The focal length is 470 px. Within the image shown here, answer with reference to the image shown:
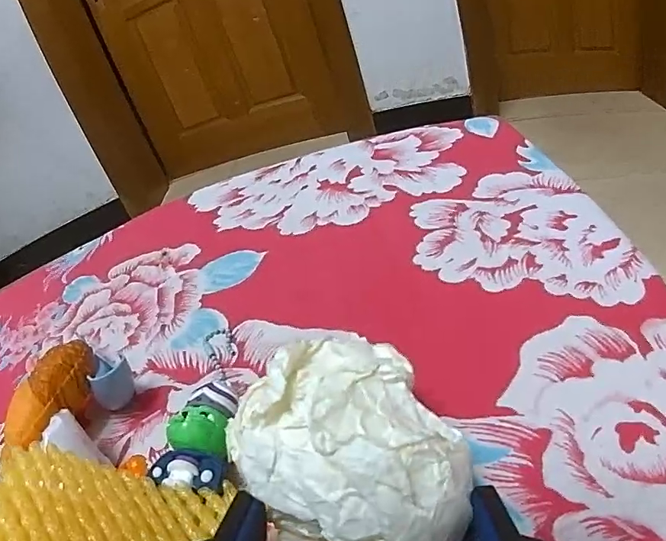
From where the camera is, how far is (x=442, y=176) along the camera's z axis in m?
0.261

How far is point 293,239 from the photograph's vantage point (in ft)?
0.814

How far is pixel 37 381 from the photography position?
0.512ft

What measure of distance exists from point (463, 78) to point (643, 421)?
162.1cm

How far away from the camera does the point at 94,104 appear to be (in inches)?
60.17

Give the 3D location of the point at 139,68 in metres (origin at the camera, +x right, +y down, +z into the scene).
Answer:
(-0.765, -0.850, 1.653)

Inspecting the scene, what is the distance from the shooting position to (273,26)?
1562 millimetres

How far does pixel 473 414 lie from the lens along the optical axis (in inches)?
5.43

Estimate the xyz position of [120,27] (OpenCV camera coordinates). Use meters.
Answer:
(-0.817, -1.003, 1.532)

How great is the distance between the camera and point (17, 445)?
5.69 inches

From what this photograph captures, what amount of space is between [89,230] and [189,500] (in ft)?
6.396

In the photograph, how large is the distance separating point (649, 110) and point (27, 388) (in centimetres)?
209.5

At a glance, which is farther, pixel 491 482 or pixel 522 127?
pixel 522 127

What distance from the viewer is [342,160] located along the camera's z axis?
309 millimetres

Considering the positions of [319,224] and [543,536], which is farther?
[319,224]

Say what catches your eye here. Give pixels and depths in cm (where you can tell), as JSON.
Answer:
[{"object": "yellow foam net", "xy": [94, 523]}, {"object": "crumpled white paper ball", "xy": [353, 462], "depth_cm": 9.0}, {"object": "green toy keychain", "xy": [201, 432], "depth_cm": 14.0}]

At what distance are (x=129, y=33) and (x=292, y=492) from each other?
76.74 inches

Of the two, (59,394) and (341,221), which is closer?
(59,394)
